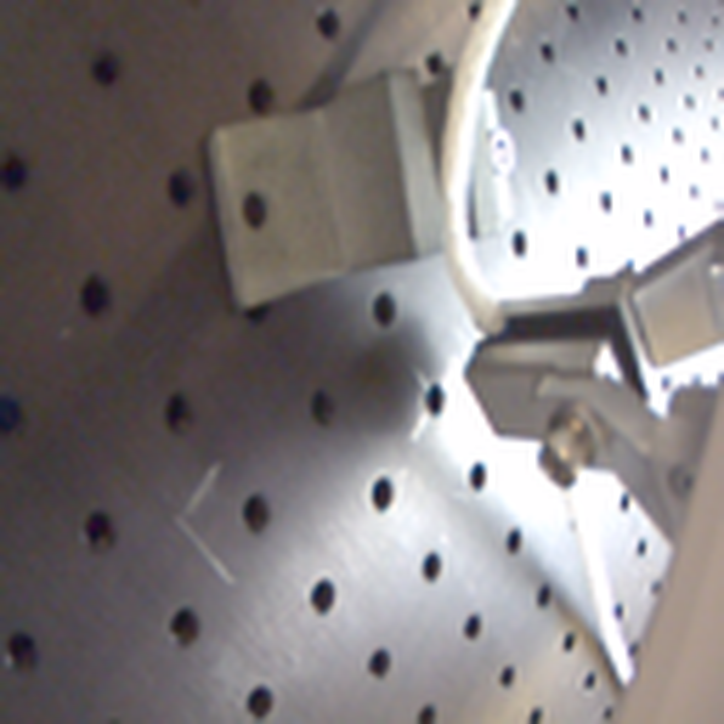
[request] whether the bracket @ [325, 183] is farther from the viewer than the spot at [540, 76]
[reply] No.
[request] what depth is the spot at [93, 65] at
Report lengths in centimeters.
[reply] 10.8
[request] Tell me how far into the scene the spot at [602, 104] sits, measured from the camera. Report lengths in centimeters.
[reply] 20.6
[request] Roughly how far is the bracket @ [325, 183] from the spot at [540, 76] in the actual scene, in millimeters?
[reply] 94
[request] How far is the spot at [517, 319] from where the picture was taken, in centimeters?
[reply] 13.1
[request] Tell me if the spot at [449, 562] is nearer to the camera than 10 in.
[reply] Yes.
